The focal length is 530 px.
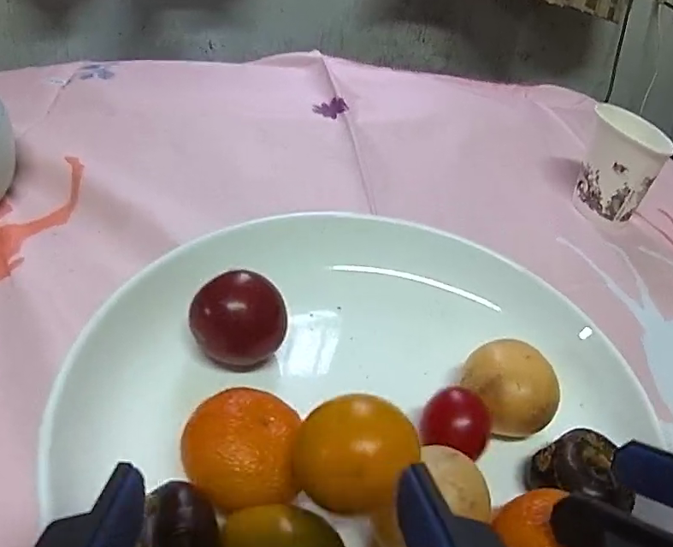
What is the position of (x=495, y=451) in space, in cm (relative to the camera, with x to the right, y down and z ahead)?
(7.1, 7.5, 21.2)

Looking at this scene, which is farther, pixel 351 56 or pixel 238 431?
pixel 351 56

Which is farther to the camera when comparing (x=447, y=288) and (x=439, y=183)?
(x=439, y=183)

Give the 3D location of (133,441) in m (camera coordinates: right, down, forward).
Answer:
(-0.077, 0.063, 0.182)

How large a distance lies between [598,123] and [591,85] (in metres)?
0.844

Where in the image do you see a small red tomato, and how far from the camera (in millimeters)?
[455, 423], 181 millimeters

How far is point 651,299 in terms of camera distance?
32.4cm

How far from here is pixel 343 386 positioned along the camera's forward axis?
225 mm

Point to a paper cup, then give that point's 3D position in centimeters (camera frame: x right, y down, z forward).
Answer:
(622, 176), at (21.8, -7.8, 35.4)

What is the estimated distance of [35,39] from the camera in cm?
77.2

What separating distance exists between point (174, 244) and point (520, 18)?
37.43 inches

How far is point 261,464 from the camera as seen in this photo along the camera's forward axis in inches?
6.13

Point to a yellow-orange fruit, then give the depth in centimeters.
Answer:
(357, 453), 14.4 centimeters

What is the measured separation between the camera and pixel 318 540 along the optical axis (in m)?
0.137

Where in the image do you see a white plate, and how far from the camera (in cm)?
(440,282), 27.3 cm

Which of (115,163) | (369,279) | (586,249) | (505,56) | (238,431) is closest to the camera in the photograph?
(238,431)

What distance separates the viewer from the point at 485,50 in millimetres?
976

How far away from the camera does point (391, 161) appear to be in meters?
0.377

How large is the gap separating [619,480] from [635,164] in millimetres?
268

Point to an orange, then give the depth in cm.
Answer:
(239, 448), 15.6 cm

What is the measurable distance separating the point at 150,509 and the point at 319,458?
51 millimetres

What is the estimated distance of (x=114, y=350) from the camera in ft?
0.639
